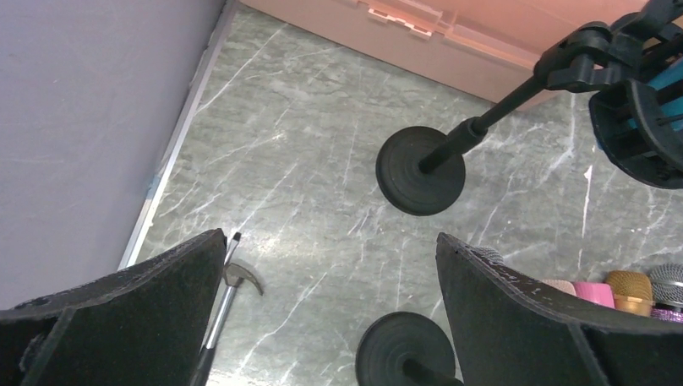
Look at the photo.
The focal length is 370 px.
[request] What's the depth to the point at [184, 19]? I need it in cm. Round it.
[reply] The range from the camera to the point at [184, 19] is 39 cm.
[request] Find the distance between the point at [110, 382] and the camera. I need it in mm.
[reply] The distance between the lens and the point at [110, 382] is 76 mm.
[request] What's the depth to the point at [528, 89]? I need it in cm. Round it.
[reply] Measured from the camera, the point at [528, 89] is 23 cm away.
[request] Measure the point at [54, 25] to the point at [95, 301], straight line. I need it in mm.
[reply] The Euclidean distance from the point at [54, 25] to the point at [95, 301] measures 255 mm.
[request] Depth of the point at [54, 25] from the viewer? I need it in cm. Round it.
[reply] In this image, the depth of the point at [54, 25] is roughly 24 cm.
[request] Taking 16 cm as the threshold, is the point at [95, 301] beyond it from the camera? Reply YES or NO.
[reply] NO.
